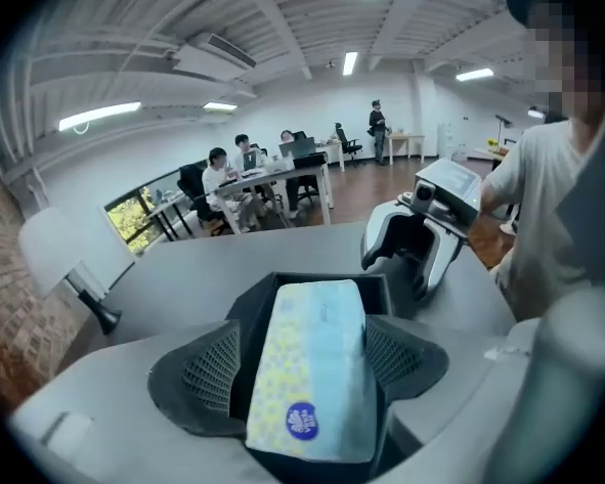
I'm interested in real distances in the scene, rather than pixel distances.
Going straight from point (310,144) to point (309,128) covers 3.162 m.
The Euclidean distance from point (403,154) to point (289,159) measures 4.373 m.
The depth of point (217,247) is 0.456 m.
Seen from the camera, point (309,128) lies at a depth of 3.593 m.
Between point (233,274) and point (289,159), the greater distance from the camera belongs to point (289,159).
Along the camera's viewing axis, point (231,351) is 0.073 m out.
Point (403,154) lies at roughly 3.665 m from the camera.
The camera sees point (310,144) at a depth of 1.292 m.
